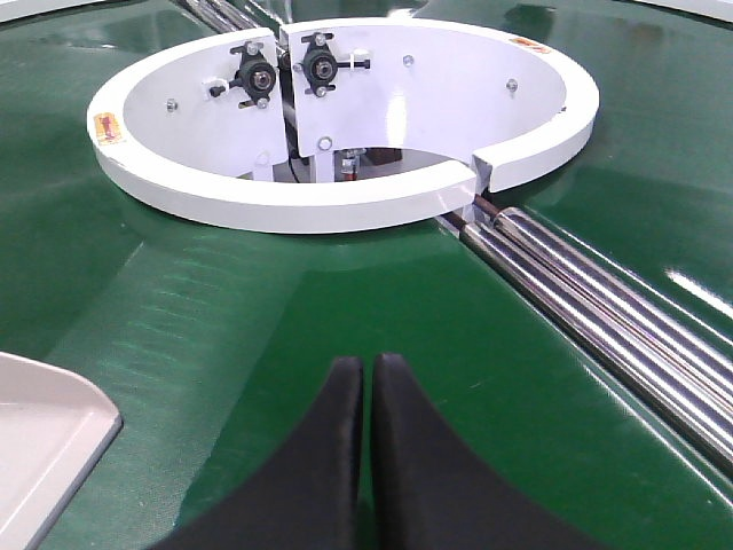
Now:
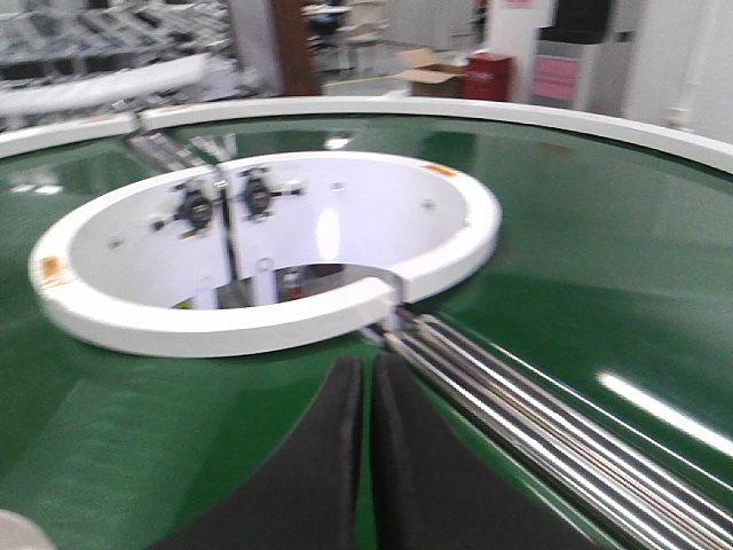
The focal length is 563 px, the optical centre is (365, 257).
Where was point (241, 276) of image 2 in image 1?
[298, 155]
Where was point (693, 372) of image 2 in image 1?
out of view
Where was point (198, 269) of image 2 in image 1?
[256, 143]
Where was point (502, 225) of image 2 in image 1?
[599, 112]
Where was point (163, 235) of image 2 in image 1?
[220, 102]
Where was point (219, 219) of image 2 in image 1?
[278, 89]
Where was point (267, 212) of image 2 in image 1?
[331, 85]
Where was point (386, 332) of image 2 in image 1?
[463, 223]
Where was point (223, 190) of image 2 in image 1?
[282, 58]
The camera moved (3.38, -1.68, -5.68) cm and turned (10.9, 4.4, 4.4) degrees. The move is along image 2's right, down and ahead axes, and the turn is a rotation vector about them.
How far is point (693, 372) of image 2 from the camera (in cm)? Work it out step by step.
In image 1: out of view, so can't triangulate
Estimated depth ≈ 54.4 cm
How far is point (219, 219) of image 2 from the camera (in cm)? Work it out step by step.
In image 1: (278, 89)
Lens distortion: small
Without the rotation = (278, 89) rotated by (-10.9, -4.4, -4.4) degrees = (229, 207)
Shift in y = 207 − 219 = -12 px
Pixels from centre = 207 − 257 = -50 px
Depth = (focal length × move down − pixels from centre × move ahead) ÷ shift = (563 × (-1.68) − (-50) × (-5.68)) ÷ (-12) = (-945.84 − 284) ÷ (-12) = -1229.84 ÷ (-12) = 102.5 cm
